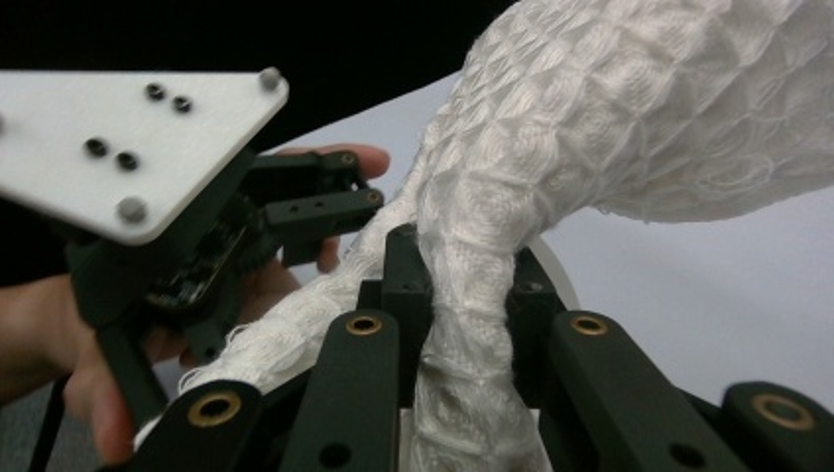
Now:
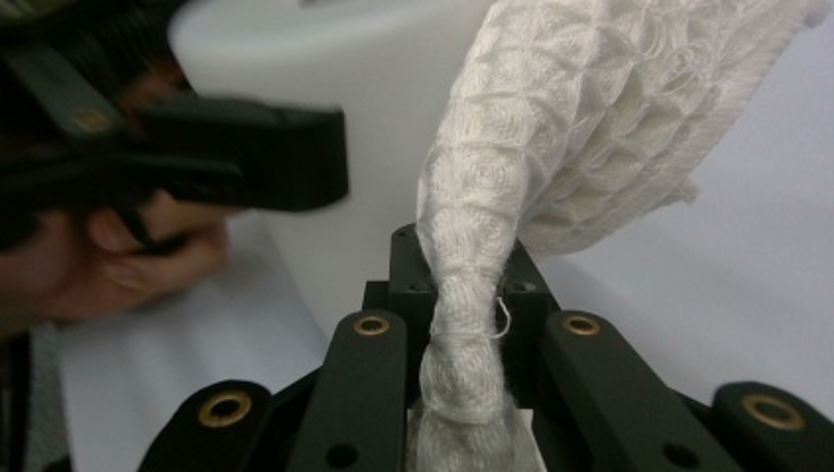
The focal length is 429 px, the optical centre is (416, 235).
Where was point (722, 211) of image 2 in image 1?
[659, 318]
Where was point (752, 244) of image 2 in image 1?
[676, 347]
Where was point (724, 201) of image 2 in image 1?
[661, 310]
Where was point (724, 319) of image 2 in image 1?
hidden
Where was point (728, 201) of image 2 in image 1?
[664, 310]
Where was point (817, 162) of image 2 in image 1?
[732, 285]
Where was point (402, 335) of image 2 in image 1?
on the gripper
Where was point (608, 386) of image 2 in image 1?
on the gripper
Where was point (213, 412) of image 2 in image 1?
on the gripper
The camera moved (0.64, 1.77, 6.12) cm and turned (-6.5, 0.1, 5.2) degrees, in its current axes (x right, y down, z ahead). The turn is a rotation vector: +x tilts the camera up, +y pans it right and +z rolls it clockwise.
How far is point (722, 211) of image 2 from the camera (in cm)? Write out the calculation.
Match in image 1: (659, 318)
Lens distortion: small
With the camera's turn undone = (659, 318) rotated by (6.5, -0.1, -5.2) degrees = (659, 247)
Disparity in x = 659 - 722 = -63 px
Pixels from centre = 659 - 416 = 243 px
Depth = (focal length * move right - pixels from centre * move ahead) / disparity = (429 * 0.64 - 243 * 6.12) / (-63) = (274.56 - 1487.16) / (-63) = -1212.6 / (-63) = 19.2 cm
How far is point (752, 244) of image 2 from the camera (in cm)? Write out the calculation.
Match in image 1: (676, 347)
Lens distortion: small
With the camera's turn undone = (676, 347) rotated by (6.5, -0.1, -5.2) degrees = (677, 273)
Disparity in x = 677 - 752 = -75 px
Pixels from centre = 677 - 416 = 261 px
Depth = (focal length * move right - pixels from centre * move ahead) / disparity = (429 * 0.64 - 261 * 6.12) / (-75) = (274.56 - 1597.32) / (-75) = -1322.76 / (-75) = 17.6 cm
